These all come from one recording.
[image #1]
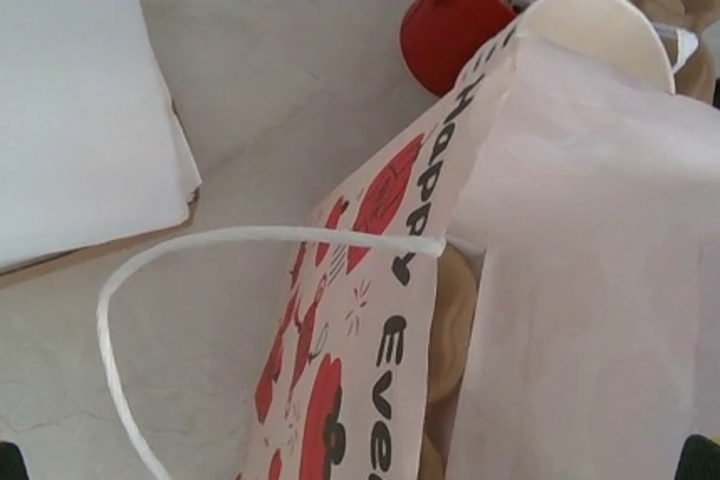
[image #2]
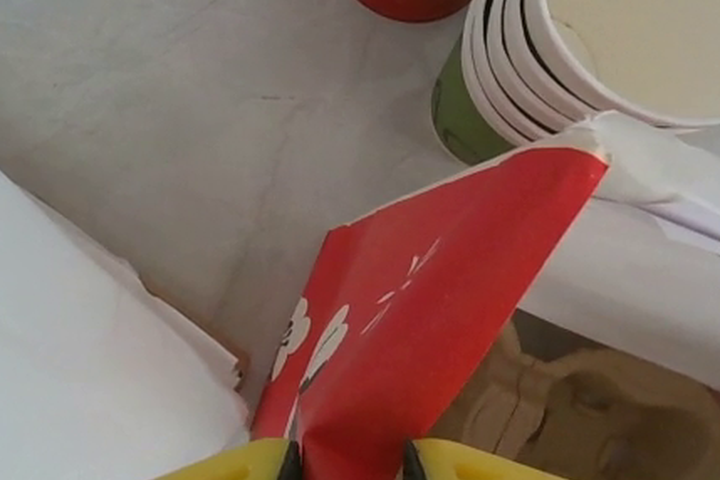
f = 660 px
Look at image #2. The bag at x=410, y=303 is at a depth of 4 inches.
